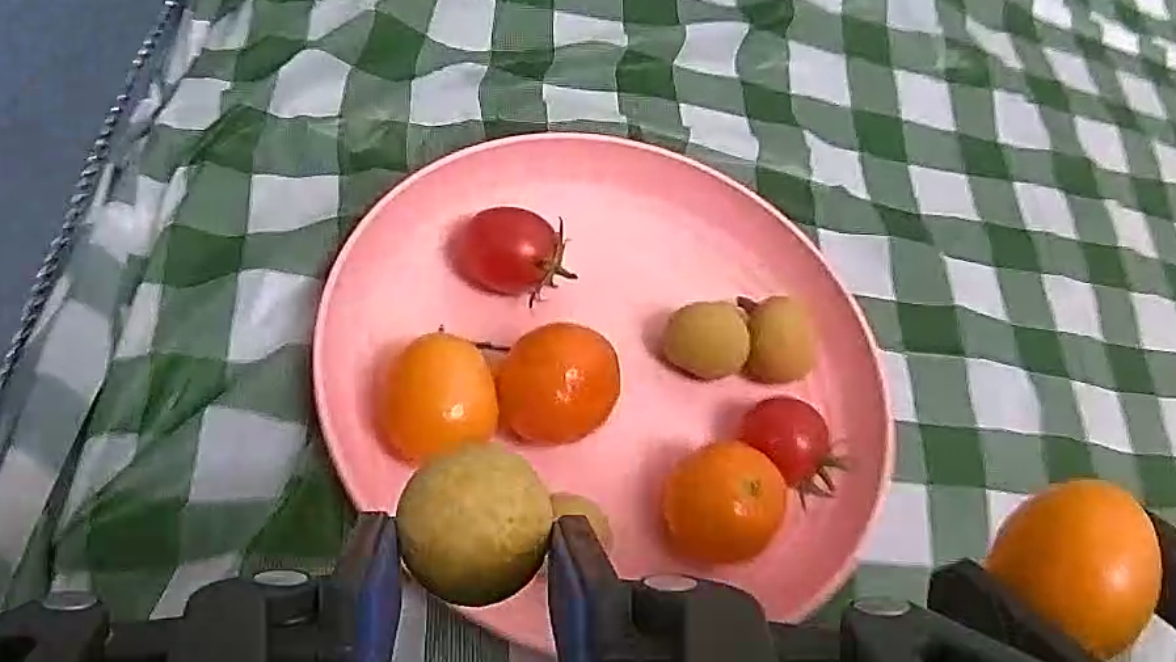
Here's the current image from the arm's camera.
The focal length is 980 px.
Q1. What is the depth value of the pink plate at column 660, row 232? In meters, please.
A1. 0.373 meters

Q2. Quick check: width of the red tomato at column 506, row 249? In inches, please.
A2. 1.2 inches

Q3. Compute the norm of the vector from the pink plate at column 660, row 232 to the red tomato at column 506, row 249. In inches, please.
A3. 2.7 inches

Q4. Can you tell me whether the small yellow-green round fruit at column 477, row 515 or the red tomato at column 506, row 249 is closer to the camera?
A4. the small yellow-green round fruit

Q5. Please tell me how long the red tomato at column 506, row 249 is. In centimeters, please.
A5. 4.2 centimeters

